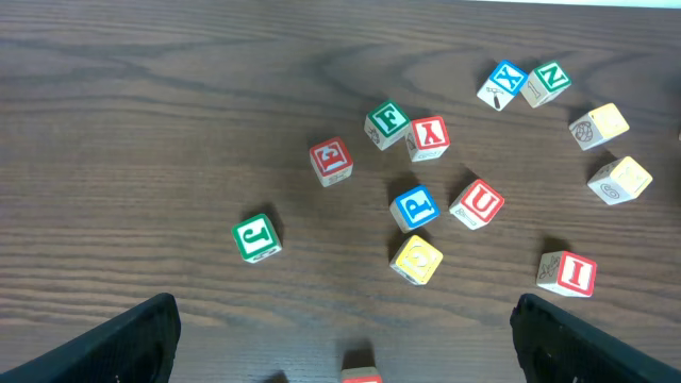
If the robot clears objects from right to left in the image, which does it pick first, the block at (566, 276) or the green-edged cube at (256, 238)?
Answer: the block
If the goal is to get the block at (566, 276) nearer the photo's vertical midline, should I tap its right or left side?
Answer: right
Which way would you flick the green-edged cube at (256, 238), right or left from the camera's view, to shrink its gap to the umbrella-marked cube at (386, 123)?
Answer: right
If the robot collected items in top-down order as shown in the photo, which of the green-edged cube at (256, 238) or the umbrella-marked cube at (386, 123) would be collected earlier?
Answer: the umbrella-marked cube
